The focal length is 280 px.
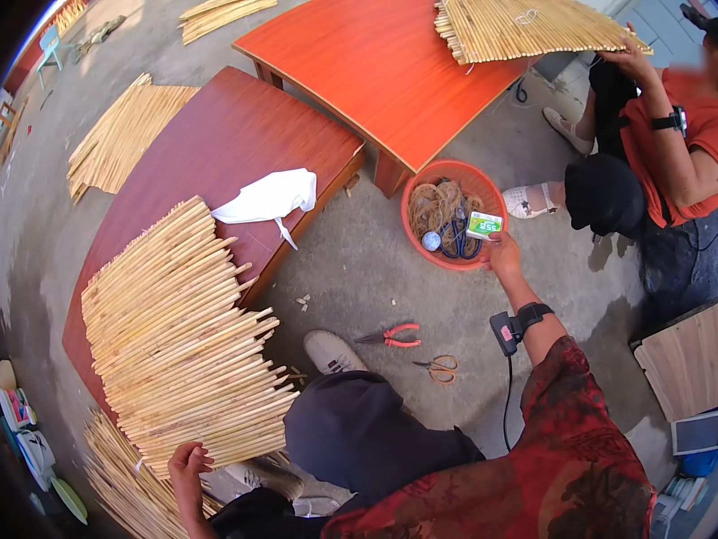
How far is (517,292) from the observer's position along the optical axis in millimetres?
403

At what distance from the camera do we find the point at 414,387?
25.84 inches

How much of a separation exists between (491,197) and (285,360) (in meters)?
0.663

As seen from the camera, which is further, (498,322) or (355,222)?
(355,222)

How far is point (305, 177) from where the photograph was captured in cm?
44.7

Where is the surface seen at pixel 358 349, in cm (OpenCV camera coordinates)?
(-0.3, 19.4, 65.7)

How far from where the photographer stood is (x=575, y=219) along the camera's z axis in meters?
0.456

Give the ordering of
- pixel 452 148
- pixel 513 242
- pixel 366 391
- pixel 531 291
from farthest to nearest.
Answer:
pixel 452 148, pixel 513 242, pixel 531 291, pixel 366 391

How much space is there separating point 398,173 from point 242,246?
1.156 ft

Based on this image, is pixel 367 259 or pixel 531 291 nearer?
pixel 531 291

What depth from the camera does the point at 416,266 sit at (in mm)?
688

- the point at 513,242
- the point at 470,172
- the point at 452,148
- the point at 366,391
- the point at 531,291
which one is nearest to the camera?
the point at 366,391

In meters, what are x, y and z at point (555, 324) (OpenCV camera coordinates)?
(0.287, 0.083, 0.326)

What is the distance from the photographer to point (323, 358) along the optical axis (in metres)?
0.604

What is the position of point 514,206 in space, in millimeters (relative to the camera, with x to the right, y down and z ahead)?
(440, -180, 681)

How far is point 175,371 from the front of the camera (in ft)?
1.394

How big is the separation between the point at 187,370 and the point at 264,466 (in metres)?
0.396

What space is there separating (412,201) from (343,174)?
0.656ft

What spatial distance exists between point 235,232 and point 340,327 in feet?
1.103

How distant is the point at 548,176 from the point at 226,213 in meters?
0.957

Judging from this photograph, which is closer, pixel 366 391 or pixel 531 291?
pixel 366 391

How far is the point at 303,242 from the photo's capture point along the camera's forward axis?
0.671 m

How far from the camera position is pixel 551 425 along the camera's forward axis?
19.1cm
